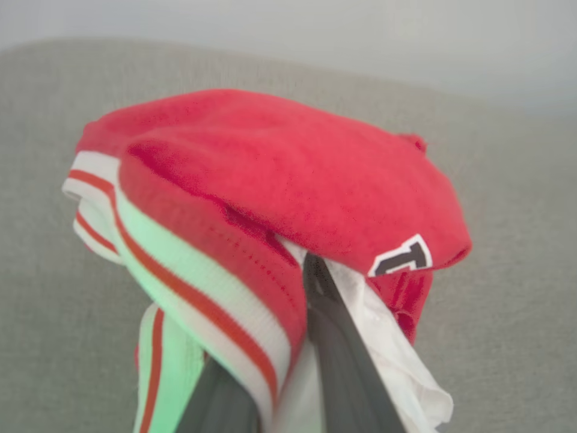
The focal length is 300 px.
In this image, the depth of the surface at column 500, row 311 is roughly 20.0 cm.
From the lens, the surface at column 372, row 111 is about 25.6 cm away.
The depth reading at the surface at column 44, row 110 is 21.2 cm.
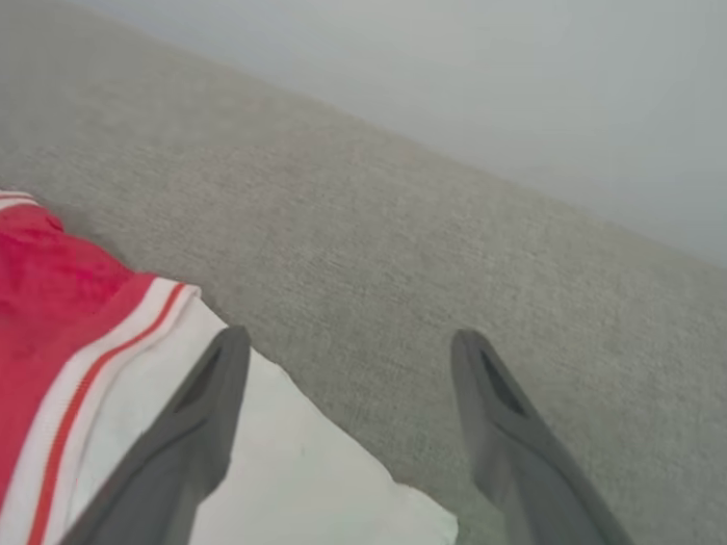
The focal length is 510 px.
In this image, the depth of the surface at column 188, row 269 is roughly 20.8 cm.
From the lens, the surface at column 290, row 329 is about 20.2 cm away.
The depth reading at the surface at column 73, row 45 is 25.8 cm.
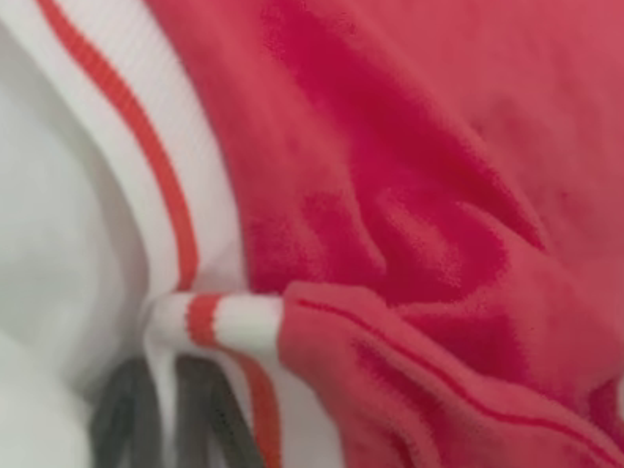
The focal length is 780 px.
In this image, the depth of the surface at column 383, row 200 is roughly 13.6 cm.
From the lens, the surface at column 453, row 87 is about 16.3 cm away.
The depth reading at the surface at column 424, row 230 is 13.9 cm.
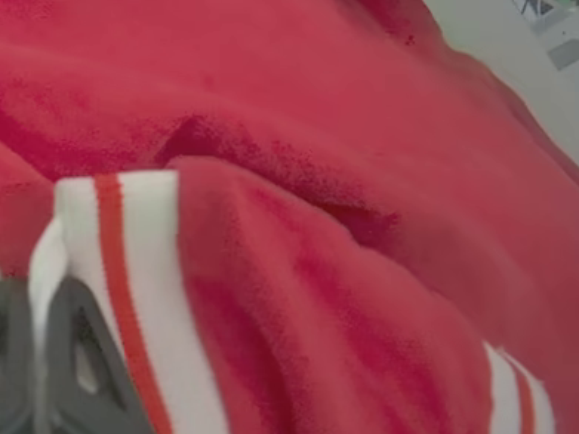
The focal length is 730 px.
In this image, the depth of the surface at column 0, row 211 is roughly 9.9 cm.
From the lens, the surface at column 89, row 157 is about 12.4 cm away.
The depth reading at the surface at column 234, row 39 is 21.5 cm.
